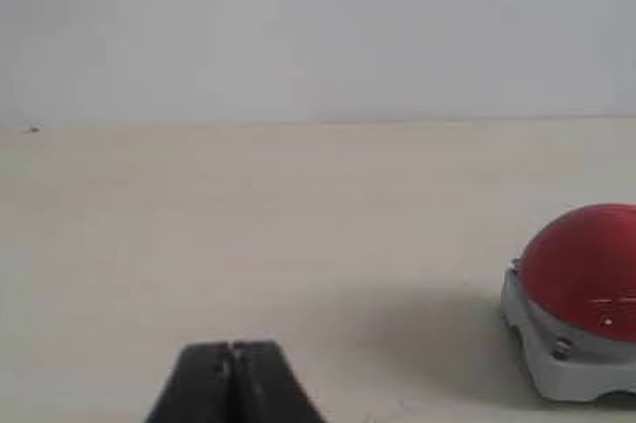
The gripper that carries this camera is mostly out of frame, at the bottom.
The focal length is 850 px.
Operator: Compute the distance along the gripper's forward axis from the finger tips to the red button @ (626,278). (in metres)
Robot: Close to 0.244 m.
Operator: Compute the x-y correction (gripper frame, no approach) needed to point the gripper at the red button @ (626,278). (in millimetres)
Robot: Shift 180 mm to the right and 105 mm down.
